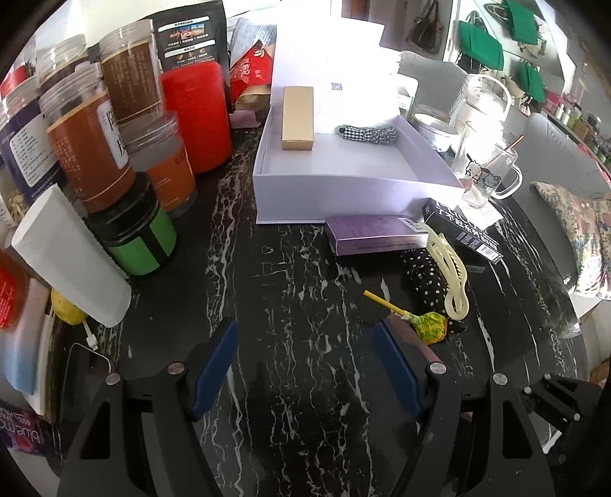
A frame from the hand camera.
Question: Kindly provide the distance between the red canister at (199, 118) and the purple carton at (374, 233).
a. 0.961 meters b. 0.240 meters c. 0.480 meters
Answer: b

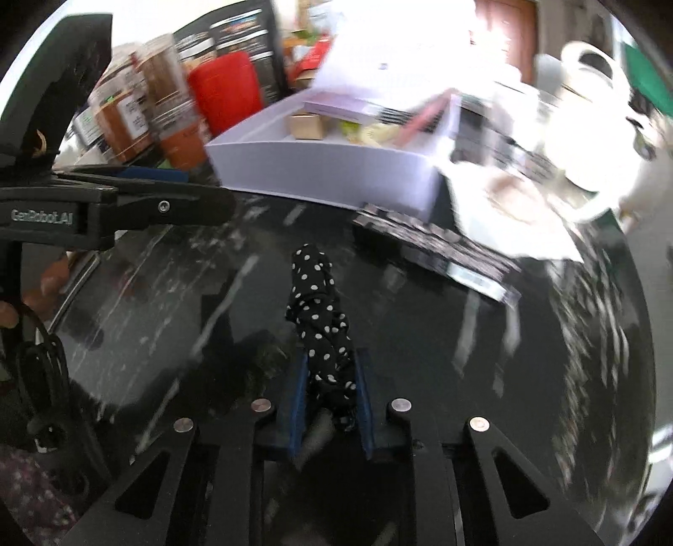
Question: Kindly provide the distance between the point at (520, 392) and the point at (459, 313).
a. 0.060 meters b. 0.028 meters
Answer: a

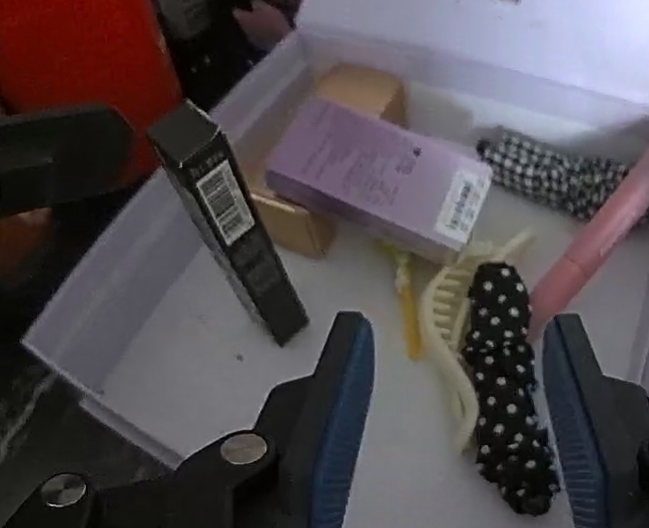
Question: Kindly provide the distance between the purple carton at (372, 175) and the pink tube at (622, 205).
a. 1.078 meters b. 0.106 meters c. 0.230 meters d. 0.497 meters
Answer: b

